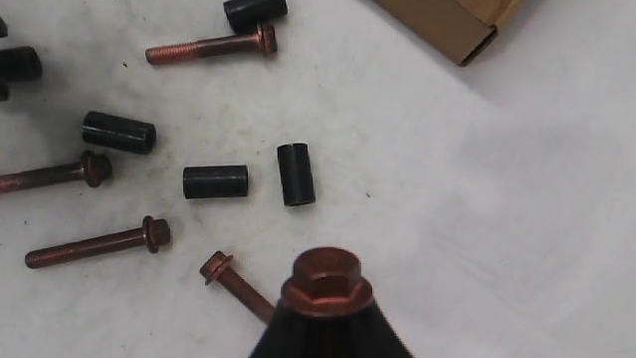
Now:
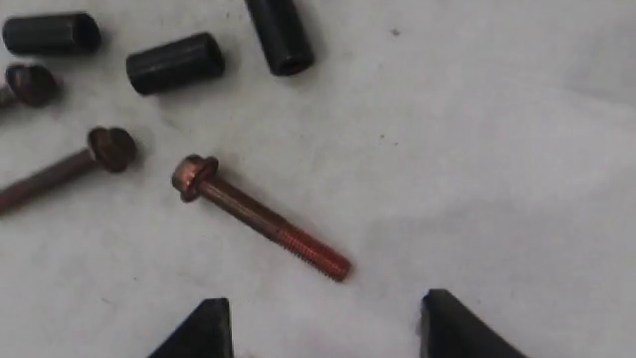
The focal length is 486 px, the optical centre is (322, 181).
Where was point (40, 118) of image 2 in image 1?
[90, 194]
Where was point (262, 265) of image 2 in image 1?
[249, 336]
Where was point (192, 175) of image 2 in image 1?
[218, 268]
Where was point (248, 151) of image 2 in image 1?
[254, 252]
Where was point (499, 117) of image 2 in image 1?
[421, 262]
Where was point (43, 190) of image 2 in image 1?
[83, 253]
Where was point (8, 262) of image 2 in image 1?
[37, 305]
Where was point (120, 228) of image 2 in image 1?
[143, 292]
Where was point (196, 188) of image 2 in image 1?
[216, 276]
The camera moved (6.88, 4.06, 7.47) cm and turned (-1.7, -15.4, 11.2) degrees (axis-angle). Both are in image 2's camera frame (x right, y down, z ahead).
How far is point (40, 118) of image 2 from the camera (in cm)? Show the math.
Match in image 1: (90, 194)
Lens distortion: small
Without the rotation = (90, 194) rotated by (1.7, 15.4, -11.2) degrees = (240, 208)
Parallax in x = 240 - 40 = 200 px
Pixels from centre = 240 - 322 = -82 px
Depth = (focal length * move right - pixels from centre * move ahead) / parallax = (486 * 6.88 - (-82) * 7.47) / 200 = (3343.68 - (-612.54)) / 200 = 3956.22 / 200 = 19.8 cm
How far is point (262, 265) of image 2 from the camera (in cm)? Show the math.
Match in image 1: (249, 336)
Lens distortion: small
Without the rotation = (249, 336) rotated by (1.7, 15.4, -11.2) degrees = (410, 319)
Parallax in x = 410 - 262 = 148 px
Pixels from centre = 410 - 322 = 88 px
Depth = (focal length * move right - pixels from centre * move ahead) / parallax = (486 * 6.88 - 88 * 7.47) / 148 = (3343.68 - 657.36) / 148 = 2686.32 / 148 = 18.2 cm
